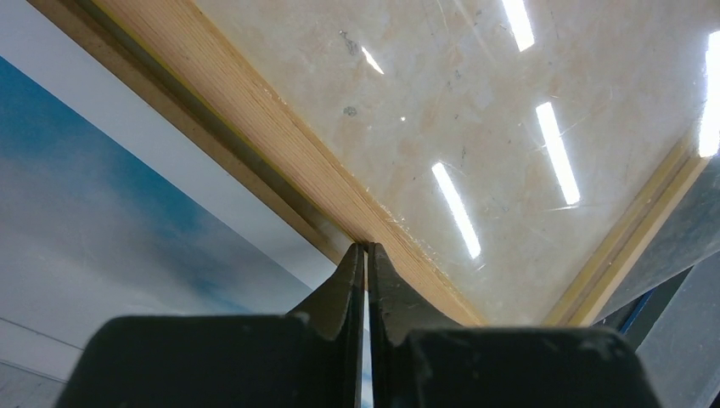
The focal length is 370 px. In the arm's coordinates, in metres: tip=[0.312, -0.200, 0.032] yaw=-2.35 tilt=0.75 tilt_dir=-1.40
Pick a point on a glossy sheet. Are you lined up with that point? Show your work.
Glossy sheet: pixel (503, 110)
Going straight down, the gripper lands at: (346, 236)
Error right in the picture ~ 0.093 m
Error up in the picture ~ 0.054 m
Picture right, in the arm's axes = (cos(yaw), sin(yaw)) = (cos(-2.35), sin(-2.35)) = (-0.703, -0.711)
Picture up, in the arm's axes = (-sin(yaw), cos(yaw)) = (0.711, -0.703)
Move = error right * picture right + error up * picture up = 0.093 * (-0.703, -0.711) + 0.054 * (0.711, -0.703) = (-0.027, -0.104) m
Target = tip + move = (0.312, -0.200) + (-0.027, -0.104) = (0.285, -0.304) m
Distance to move = sqrt((-0.027)**2 + (-0.104)**2) = 0.107 m
Lined up (within 0.02 m)? 0.107 >= 0.02, so no
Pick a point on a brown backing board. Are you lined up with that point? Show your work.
Brown backing board: pixel (165, 25)
Going straight down, the gripper lands at: (346, 236)
Error right in the picture ~ -0.061 m
Error up in the picture ~ 0.080 m
Picture right, in the arm's axes = (cos(yaw), sin(yaw)) = (cos(-2.35), sin(-2.35)) = (-0.703, -0.711)
Picture up, in the arm's axes = (-sin(yaw), cos(yaw)) = (0.711, -0.703)
Move = error right * picture right + error up * picture up = -0.061 * (-0.703, -0.711) + 0.080 * (0.711, -0.703) = (0.100, -0.013) m
Target = tip + move = (0.312, -0.200) + (0.100, -0.013) = (0.412, -0.213) m
Distance to move = sqrt(0.100**2 + (-0.013)**2) = 0.101 m
Lined up (within 0.02 m)? 0.101 >= 0.02, so no
